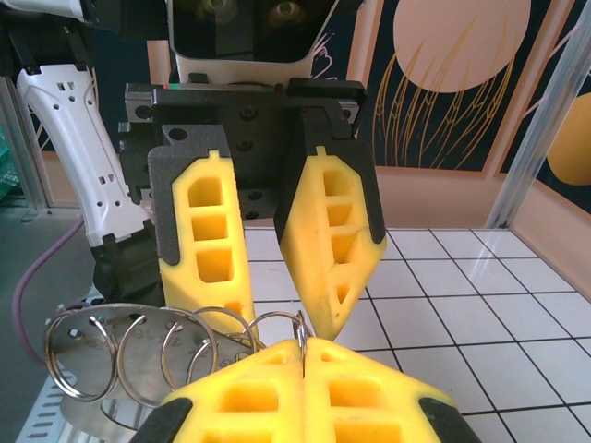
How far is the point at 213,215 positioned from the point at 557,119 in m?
0.873

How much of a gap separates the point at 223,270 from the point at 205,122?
2.20 inches

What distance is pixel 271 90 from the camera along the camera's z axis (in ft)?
0.482

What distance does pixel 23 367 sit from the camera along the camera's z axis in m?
0.430

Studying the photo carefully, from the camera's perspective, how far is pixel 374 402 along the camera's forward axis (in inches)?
2.80

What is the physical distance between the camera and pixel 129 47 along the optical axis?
59.1 centimetres

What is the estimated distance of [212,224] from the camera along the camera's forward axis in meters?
0.115

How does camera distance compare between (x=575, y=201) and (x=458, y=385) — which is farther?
(x=575, y=201)

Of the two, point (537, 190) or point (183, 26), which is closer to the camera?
point (183, 26)

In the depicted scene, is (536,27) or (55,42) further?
(536,27)

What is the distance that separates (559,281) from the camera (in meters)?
0.682

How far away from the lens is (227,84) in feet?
0.469

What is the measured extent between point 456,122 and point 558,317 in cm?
41.0

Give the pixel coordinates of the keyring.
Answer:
(301,325)

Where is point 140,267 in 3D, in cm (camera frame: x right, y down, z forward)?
(-17.9, 4.9, 42.2)

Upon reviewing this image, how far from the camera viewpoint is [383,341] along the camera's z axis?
52.2 cm

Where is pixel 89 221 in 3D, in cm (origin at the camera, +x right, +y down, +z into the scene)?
(-23.2, -0.4, 40.8)

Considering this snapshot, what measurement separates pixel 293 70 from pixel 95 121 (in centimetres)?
34.8
